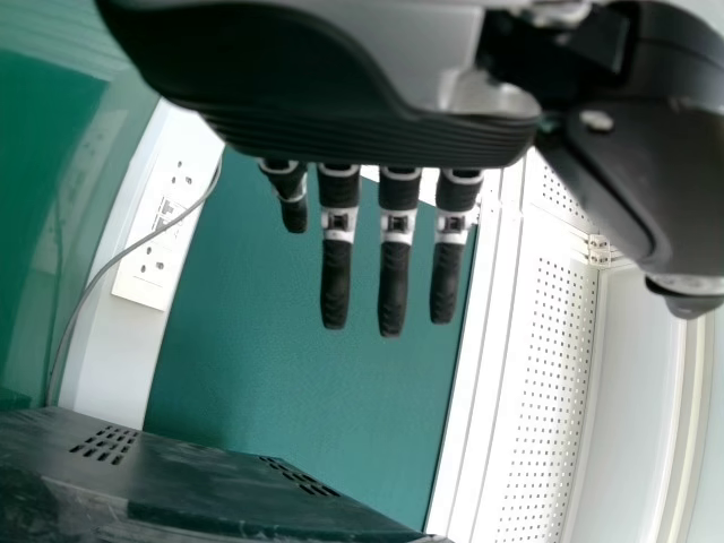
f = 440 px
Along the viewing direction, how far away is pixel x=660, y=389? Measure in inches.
27.5 in.

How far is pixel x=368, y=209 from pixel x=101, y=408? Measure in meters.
0.453 m.

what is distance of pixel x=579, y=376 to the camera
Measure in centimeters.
83.8 cm.

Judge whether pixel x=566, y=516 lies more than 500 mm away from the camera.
Yes.

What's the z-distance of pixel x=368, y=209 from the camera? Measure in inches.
26.0 in.

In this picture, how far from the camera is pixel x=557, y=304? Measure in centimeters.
83.3 cm.

